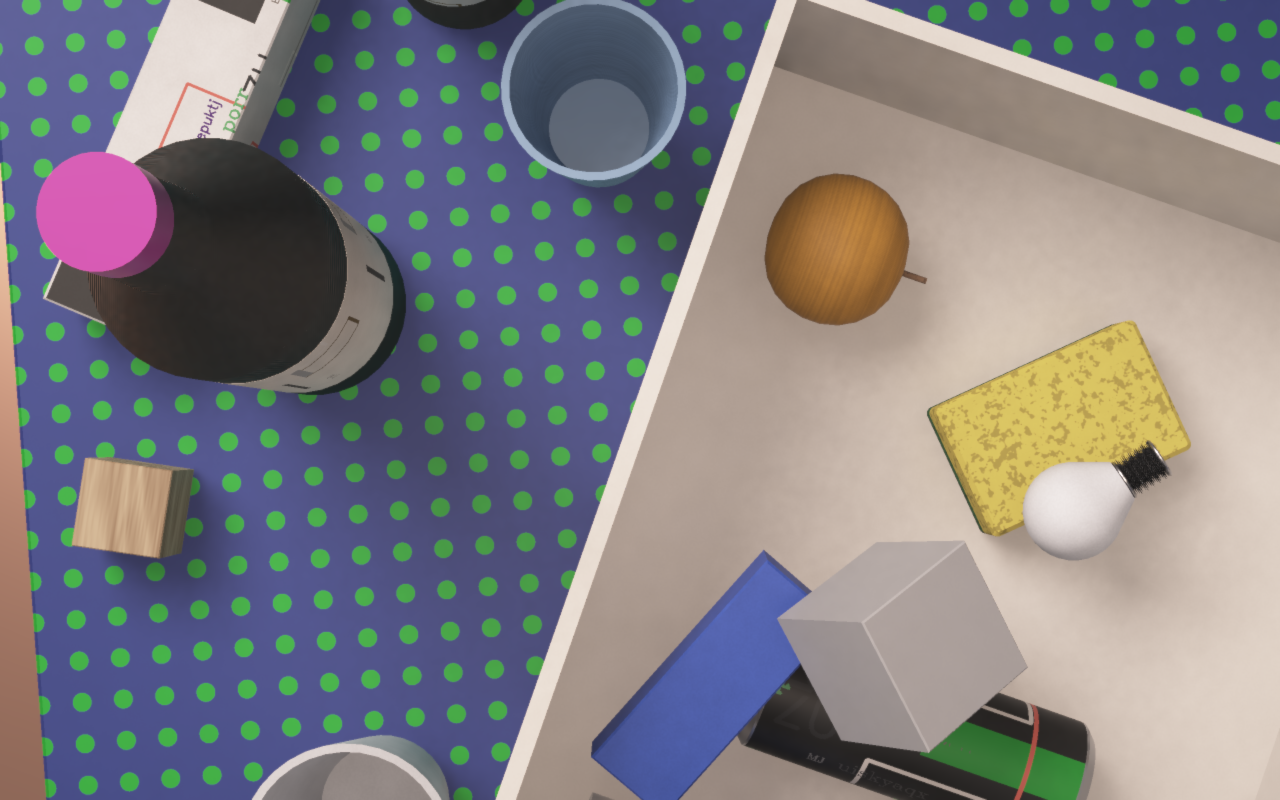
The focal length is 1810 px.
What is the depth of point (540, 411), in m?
0.750
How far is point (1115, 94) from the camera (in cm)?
63.2
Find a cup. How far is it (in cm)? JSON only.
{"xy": [593, 90], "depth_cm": 74.9}
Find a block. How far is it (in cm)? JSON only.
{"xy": [132, 507], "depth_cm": 71.4}
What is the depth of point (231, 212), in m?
0.522
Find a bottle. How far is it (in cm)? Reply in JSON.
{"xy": [226, 266], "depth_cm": 51.9}
